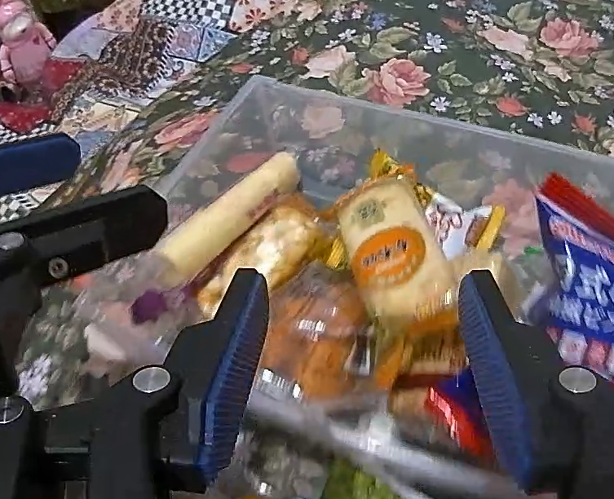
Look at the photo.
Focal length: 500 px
[request] is the spot at column 351, row 80 more distant from the lens than the spot at column 244, row 127
Format: JSON
[reply] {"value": true}
[request] Depth of the spot at column 57, row 480 from the viewer? Answer in centimeters. No need to be exact. Format: JSON
[reply] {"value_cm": 7}
[request] Checking: how far is the spot at column 77, row 121 from my camera right now? Answer in centimeters. No need to be exact. Format: JSON
[reply] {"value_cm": 75}
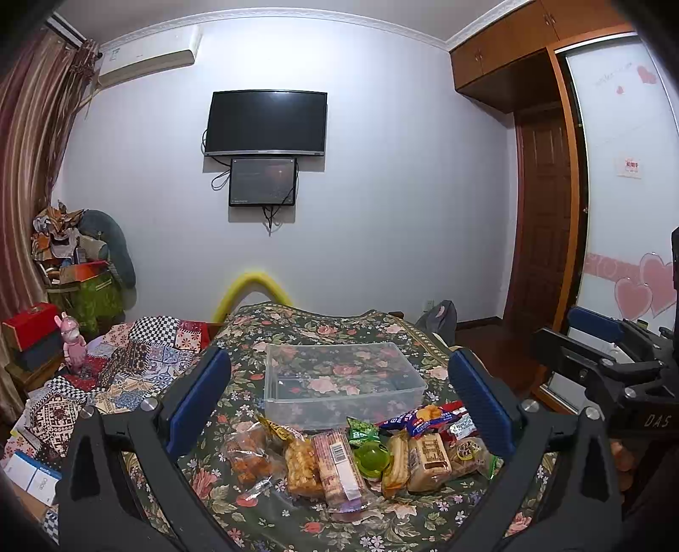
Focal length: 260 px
[request] is the spot at column 492, row 90 more distant from the lens than the spot at column 164, row 98
Format: JSON
[reply] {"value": true}
[request] Depth of the spot at column 442, row 166 from the viewer? Answer in centimeters. No need to be exact. Format: JSON
[reply] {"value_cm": 173}
[request] Checking: how far is the spot at column 416, row 390 from my camera right now? Answer in centimeters. No need to be exact. Format: JSON
[reply] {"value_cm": 37}
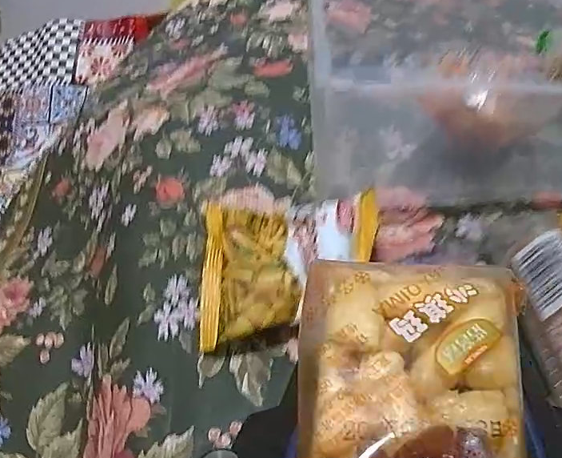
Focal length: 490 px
[request] is the spot at column 105, row 309 more distant from the lens than the spot at column 20, row 145
Format: JSON
[reply] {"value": false}
[request] Depth of the spot at column 409, row 277 from the viewer? Answer in centimeters. No need to be exact. Format: JSON
[reply] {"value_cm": 11}
[request] Checking: how far is the spot at column 513, row 457 from my camera right now? Answer in centimeters. No need to be exact. Format: JSON
[reply] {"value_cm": 8}
